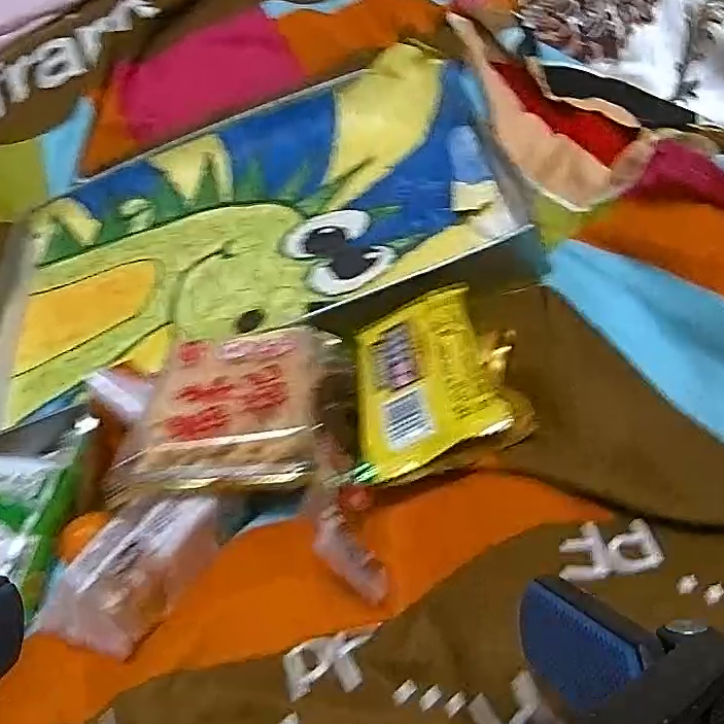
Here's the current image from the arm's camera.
Operator: If the yellow packet at (422,383) stays put and the cracker pack at (232,424) is nudged sideways toward it, is the cracker pack at (232,424) nudged left or right? Format: JSON
Robot: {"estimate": "right"}
Operator: In this frame rotated by 180 degrees, is the pink packet at (129,574) to the right or left of the yellow packet at (422,383)? Format: JSON
Robot: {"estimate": "right"}
Operator: If air were blown at the cracker pack at (232,424) from the photo's middle outward, which way would the cracker pack at (232,424) be pushed, right or left? Format: JSON
Robot: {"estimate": "left"}
Operator: Does a band rising from the image's bottom edge touch the yellow packet at (422,383) before it touches the pink packet at (129,574)? Format: JSON
Robot: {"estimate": "no"}
